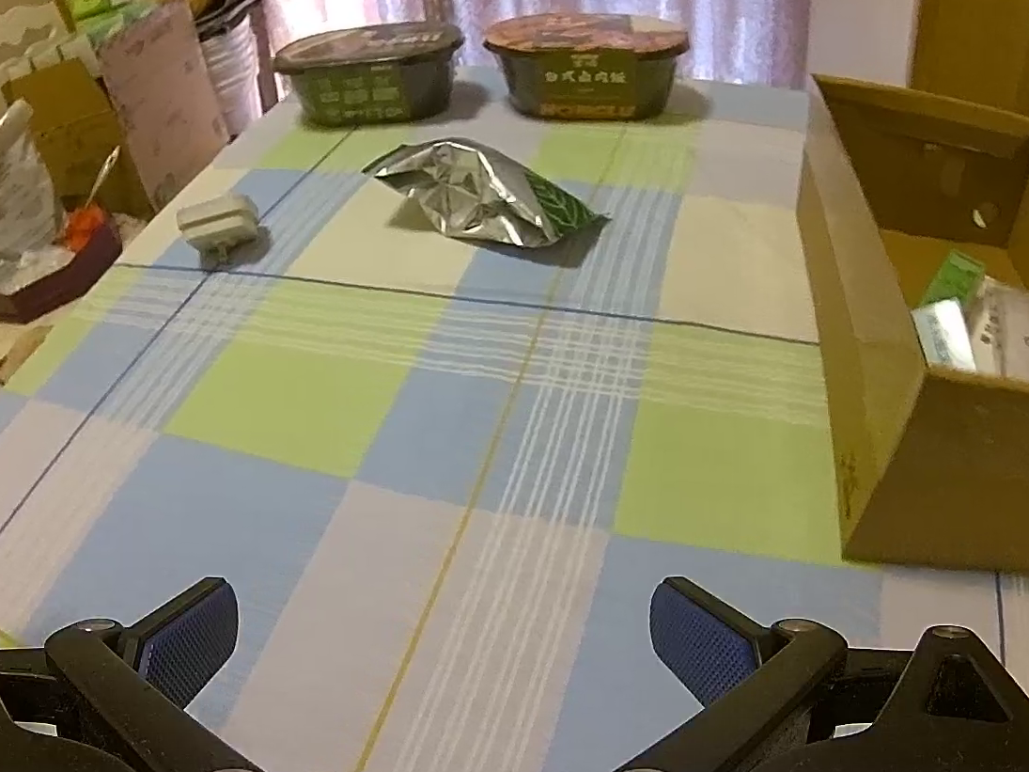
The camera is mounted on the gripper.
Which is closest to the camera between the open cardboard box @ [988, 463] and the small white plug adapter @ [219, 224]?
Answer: open cardboard box
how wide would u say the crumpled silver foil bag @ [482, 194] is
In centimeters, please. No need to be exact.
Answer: 8
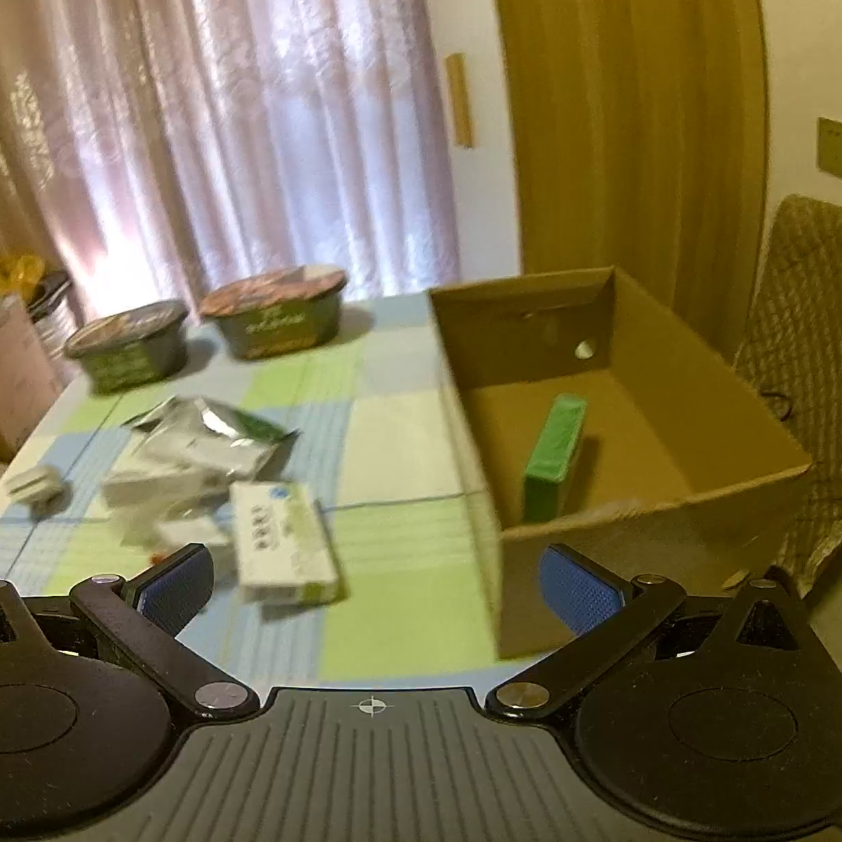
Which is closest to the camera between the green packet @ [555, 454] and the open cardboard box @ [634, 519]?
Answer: open cardboard box
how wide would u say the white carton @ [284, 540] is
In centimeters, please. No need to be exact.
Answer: 8
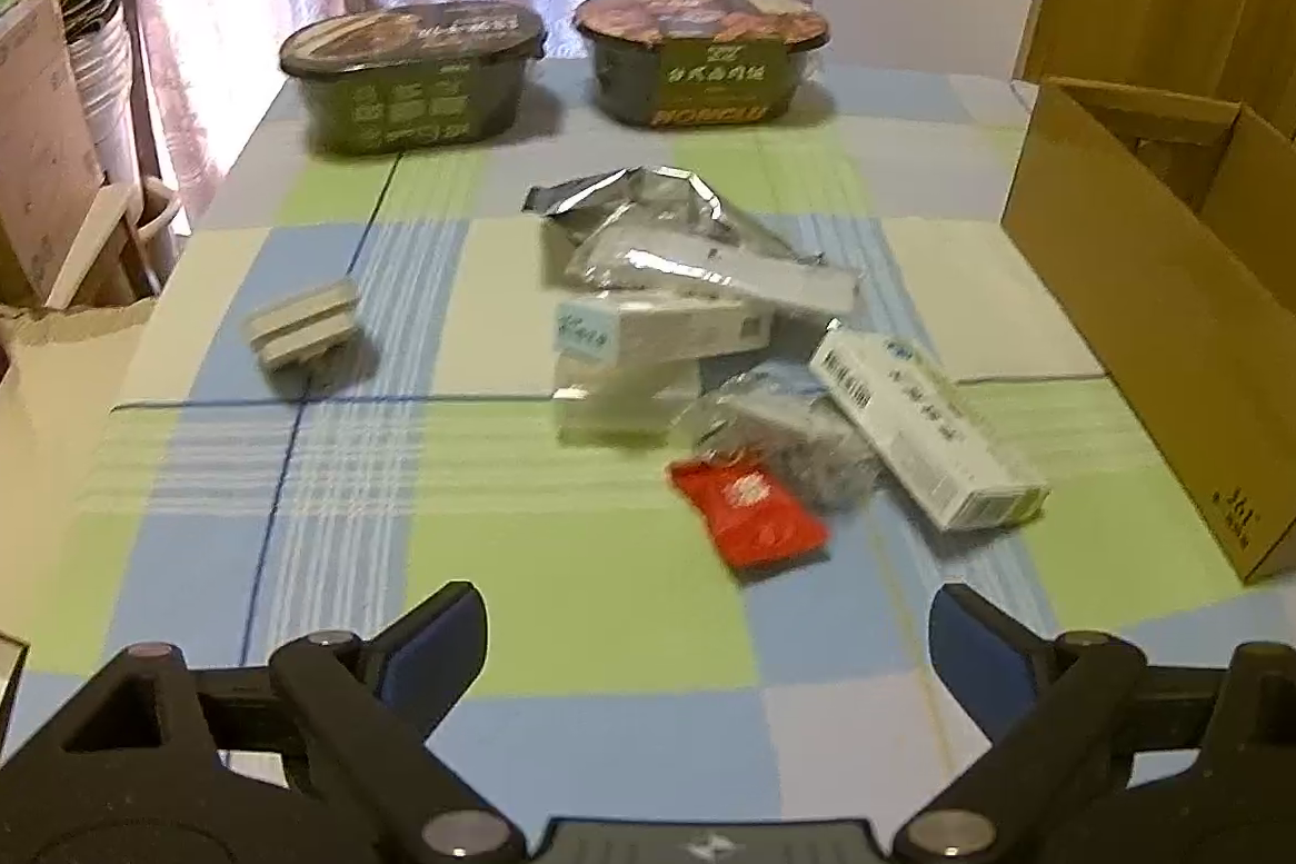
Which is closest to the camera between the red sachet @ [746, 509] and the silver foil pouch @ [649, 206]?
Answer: red sachet
